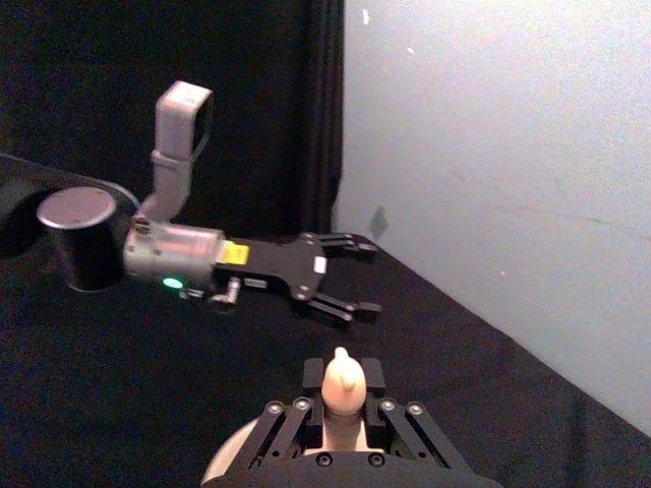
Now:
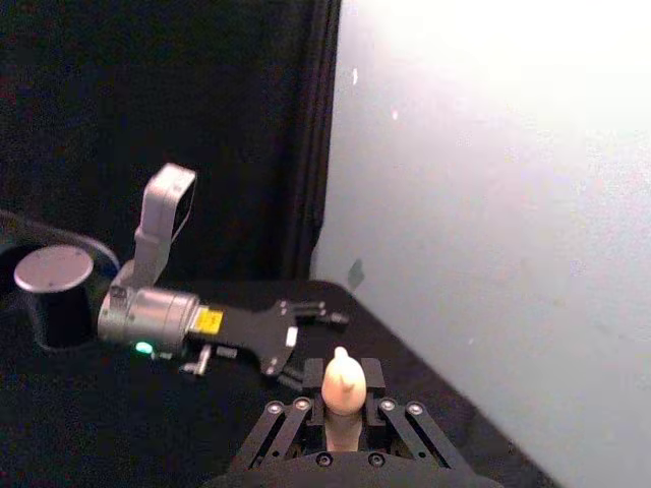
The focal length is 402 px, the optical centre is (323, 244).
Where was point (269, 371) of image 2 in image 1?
[300, 297]
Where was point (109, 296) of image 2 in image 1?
[133, 231]
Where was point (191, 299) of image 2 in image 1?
[216, 233]
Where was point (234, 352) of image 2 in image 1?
[263, 282]
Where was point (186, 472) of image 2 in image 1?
[224, 404]
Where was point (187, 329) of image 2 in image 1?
[215, 262]
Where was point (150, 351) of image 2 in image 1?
[179, 286]
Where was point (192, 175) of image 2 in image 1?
[206, 90]
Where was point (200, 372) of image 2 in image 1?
[231, 301]
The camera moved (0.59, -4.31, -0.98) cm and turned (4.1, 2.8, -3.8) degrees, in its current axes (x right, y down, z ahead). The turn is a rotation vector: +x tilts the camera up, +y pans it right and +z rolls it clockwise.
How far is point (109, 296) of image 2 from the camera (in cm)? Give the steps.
In image 1: (133, 231)
Lens distortion: small
Without the rotation = (133, 231) rotated by (-4.1, -2.8, 3.8) degrees = (109, 246)
Shift in y = 246 - 296 = -50 px
Pixels from centre = 246 - 244 = 2 px
Depth = (focal length * move down - pixels from centre * move ahead) / shift = (402 * (-4.31) - 2 * (-0.98)) / (-50) = (-1732.62 - (-1.96)) / (-50) = -1730.66 / (-50) = 34.6 cm
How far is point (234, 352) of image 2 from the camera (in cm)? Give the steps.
In image 1: (263, 282)
Lens distortion: small
Without the rotation = (263, 282) rotated by (-4.1, -2.8, 3.8) degrees = (239, 307)
Shift in y = 307 - 352 = -45 px
Pixels from centre = 307 - 244 = 63 px
Depth = (focal length * move down - pixels from centre * move ahead) / shift = (402 * (-4.31) - 63 * (-0.98)) / (-45) = (-1732.62 - (-61.74)) / (-45) = -1670.88 / (-45) = 37.1 cm
